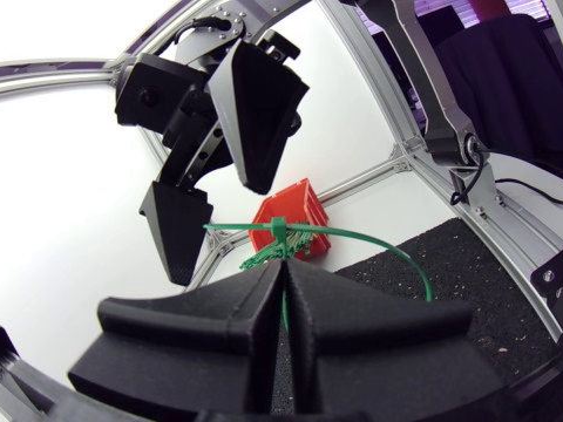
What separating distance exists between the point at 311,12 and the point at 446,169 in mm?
577

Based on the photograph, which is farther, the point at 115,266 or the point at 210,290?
the point at 115,266

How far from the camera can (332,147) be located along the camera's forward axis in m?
0.776

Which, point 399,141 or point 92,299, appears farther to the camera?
point 399,141

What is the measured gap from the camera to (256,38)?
0.662 ft

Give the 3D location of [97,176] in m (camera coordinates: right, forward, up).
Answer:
(-0.506, 0.602, 0.086)

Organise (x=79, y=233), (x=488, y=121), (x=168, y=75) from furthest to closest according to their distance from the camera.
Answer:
(x=488, y=121)
(x=79, y=233)
(x=168, y=75)

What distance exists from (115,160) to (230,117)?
751mm

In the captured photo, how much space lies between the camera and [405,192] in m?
0.602

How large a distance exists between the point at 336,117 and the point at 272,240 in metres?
0.402

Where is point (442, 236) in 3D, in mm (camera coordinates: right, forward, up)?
(264, 379, -46)

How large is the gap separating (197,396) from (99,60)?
956mm

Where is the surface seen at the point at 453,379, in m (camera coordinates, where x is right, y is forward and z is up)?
(0.026, 0.029, -0.027)

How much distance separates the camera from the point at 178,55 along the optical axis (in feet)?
0.641

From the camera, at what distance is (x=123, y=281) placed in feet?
1.851

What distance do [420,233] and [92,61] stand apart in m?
0.997

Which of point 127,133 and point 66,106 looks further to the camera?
point 127,133

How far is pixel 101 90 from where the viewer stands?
688mm

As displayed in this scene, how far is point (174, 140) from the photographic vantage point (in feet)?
0.540

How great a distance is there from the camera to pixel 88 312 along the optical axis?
1.441 ft

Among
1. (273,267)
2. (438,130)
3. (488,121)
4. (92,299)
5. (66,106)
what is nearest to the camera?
(273,267)

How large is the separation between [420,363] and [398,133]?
768mm

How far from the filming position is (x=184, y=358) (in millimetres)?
37
